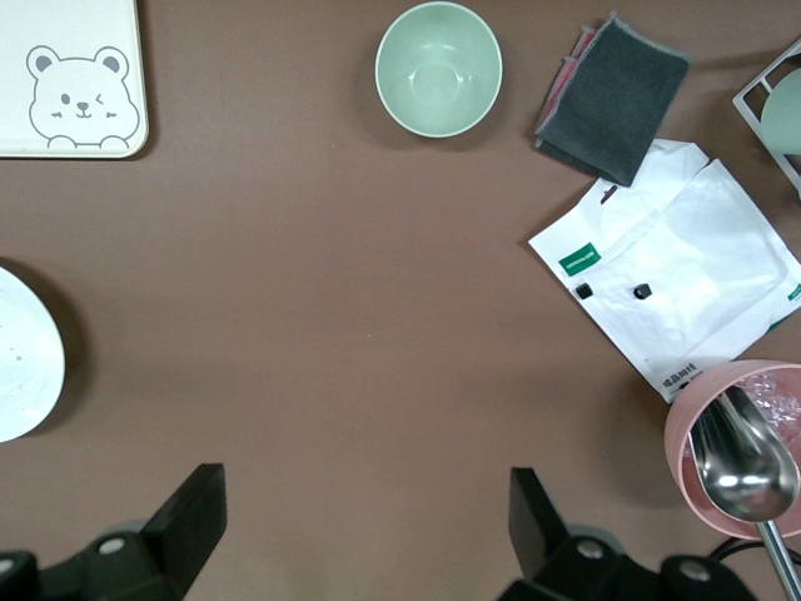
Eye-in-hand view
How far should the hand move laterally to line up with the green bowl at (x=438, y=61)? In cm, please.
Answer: right by 5.0 cm
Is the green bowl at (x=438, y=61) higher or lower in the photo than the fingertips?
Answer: higher
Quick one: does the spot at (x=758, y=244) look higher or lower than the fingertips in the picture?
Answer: higher
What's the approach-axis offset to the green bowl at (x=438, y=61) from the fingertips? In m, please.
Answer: 0.357 m
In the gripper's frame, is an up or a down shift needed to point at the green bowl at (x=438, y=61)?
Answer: up
